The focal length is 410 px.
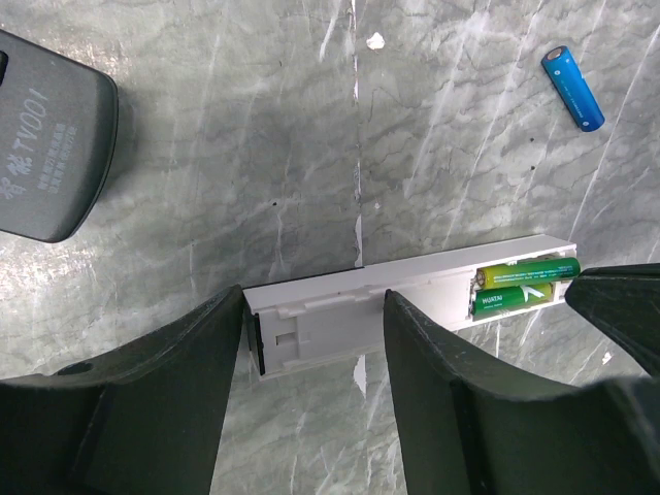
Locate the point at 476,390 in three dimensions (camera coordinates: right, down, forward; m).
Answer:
(0.022, 0.021, 0.061)

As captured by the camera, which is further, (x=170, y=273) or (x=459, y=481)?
(x=170, y=273)

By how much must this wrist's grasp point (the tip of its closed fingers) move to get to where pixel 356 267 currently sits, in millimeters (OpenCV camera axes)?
(18, -10, 22)

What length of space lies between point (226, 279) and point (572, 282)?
13.8 centimetres

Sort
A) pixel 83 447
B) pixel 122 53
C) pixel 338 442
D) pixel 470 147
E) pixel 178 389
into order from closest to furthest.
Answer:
pixel 83 447, pixel 178 389, pixel 122 53, pixel 470 147, pixel 338 442

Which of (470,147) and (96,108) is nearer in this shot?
(96,108)

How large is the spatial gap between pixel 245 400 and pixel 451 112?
0.148 m

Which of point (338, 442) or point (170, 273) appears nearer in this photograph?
point (170, 273)

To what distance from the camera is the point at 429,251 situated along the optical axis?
0.599 ft

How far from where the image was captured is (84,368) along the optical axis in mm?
76

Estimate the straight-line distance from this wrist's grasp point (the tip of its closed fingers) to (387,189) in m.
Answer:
0.055

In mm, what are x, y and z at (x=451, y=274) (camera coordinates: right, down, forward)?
(49, 10, 162)

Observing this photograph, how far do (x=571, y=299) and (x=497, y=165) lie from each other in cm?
6.6

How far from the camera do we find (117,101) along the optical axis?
105mm

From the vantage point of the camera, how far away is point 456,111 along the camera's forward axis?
16.7 cm

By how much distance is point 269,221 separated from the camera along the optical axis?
0.498 ft

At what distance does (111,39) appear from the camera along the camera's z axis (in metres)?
0.119

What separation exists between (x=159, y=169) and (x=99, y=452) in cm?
9.5

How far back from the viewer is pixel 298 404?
7.11 inches

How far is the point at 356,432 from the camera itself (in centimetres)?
19.8

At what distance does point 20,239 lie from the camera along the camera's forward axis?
125 mm

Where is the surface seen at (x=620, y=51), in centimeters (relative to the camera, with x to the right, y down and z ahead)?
(13.9, -9.5, 19.0)

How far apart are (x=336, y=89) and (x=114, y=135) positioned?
7.7 centimetres

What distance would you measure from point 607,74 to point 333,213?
153 millimetres

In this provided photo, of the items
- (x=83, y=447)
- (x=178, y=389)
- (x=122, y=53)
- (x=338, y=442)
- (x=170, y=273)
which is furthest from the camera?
(x=338, y=442)

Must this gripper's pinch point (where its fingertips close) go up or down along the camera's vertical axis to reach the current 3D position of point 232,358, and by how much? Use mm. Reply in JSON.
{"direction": "down", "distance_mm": 19}

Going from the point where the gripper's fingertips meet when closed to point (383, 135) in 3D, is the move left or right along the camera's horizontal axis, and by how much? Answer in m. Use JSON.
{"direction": "right", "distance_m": 0.027}
